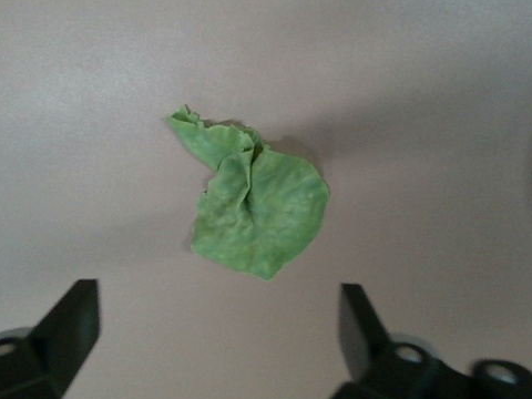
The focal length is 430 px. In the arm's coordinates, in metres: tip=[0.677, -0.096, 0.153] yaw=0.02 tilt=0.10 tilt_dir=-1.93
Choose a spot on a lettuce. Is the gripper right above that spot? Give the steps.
Lettuce: pixel (253, 207)
Spot straight below the gripper: (240, 193)
Offset right in the picture ≈ 0.009 m
Offset up in the picture ≈ -0.012 m
Picture right, in the arm's axes = (cos(yaw), sin(yaw)) = (cos(0.02), sin(0.02)) = (1.000, 0.020)
Picture up, in the arm's axes = (-sin(yaw), cos(yaw)) = (-0.020, 1.000)
Move = offset right × picture right + offset up × picture up = 0.009 × (1.000, 0.020) + (-0.012) × (-0.020, 1.000) = (0.009, -0.012) m
Target = tip + move = (0.677, -0.096) + (0.009, -0.012) = (0.686, -0.108) m
Length of the move = √(0.009² + (-0.012)²) = 0.015 m
Lined up (within 0.02 m)? 0.015 < 0.02, so yes
